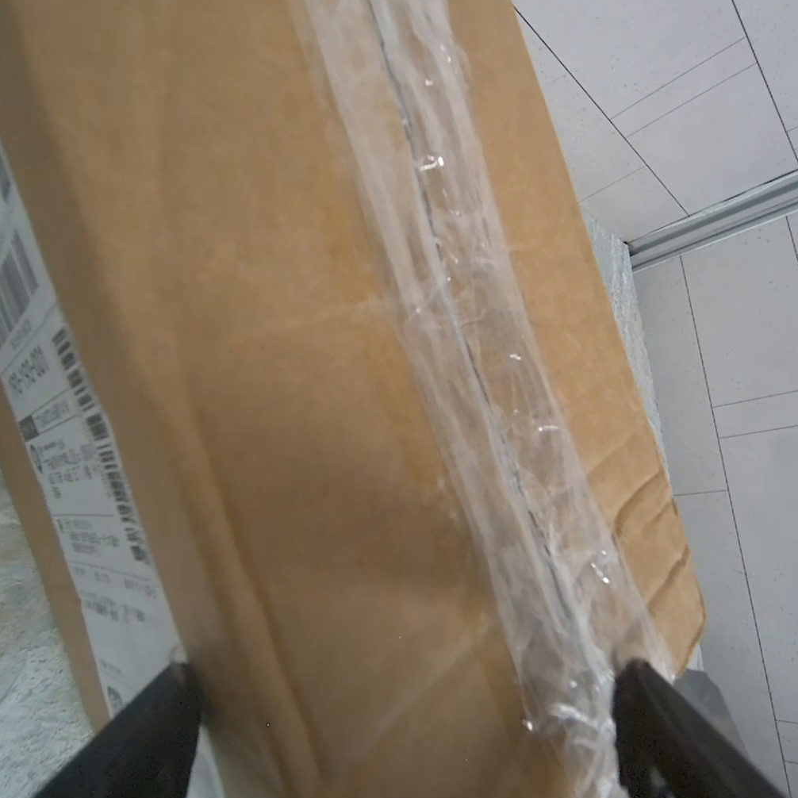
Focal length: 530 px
[request] To center the white shipping label @ <38, 373> on the gripper's axis, what sideways and vertical motion is required, in centimetres? Just the number. Positive means right and down.
[reply] -7.0, -4.3
[request] How big is the sideways gap from the hand to the cardboard @ <287, 287>, and which way, in centimetres? Just the number. Positive means right.
[reply] -1.7
[request] What's the remaining forward stroke to the white shipping label @ <38, 373>, in centimetres? Just the number.
[reply] 3.3
